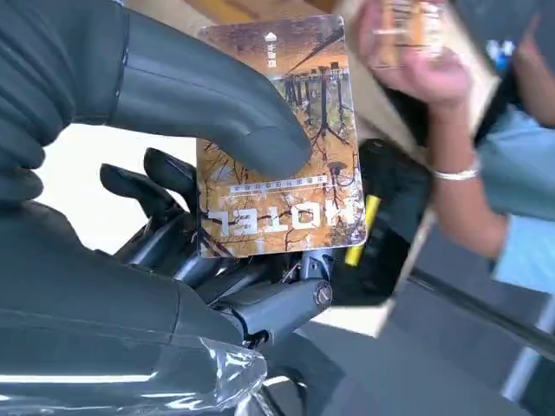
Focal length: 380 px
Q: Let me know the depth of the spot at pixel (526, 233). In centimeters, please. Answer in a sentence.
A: From where the picture was taken, the spot at pixel (526, 233) is about 47.8 cm away.
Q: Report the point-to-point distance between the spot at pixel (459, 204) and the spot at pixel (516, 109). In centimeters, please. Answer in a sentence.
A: The spot at pixel (459, 204) and the spot at pixel (516, 109) are 41.3 cm apart.
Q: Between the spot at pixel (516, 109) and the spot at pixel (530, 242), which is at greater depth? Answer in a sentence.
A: Between the spot at pixel (530, 242) and the spot at pixel (516, 109), the one that lies farther from the camera is the spot at pixel (516, 109).
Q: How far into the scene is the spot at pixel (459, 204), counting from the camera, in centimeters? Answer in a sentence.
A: Along the camera's viewing axis, the spot at pixel (459, 204) is 46.4 cm out.
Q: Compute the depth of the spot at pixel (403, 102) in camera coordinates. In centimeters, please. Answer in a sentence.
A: The distance from the camera to the spot at pixel (403, 102) is 43.8 cm.
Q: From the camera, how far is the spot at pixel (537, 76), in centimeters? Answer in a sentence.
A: Relative to the camera, the spot at pixel (537, 76) sits at a depth of 65.9 cm.
